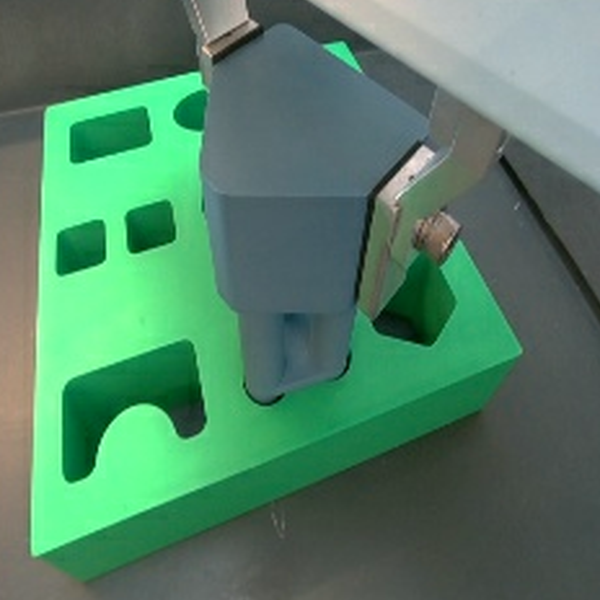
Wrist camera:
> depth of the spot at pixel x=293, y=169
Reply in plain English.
110 mm.
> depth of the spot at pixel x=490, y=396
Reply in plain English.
231 mm.
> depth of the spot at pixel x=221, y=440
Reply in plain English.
177 mm.
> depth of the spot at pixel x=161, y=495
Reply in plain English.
165 mm.
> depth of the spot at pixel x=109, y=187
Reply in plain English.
242 mm.
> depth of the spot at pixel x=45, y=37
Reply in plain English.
337 mm.
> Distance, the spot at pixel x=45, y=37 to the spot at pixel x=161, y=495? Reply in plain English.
They're about 332 mm apart.
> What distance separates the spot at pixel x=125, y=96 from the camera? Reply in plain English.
284 mm, roughly.
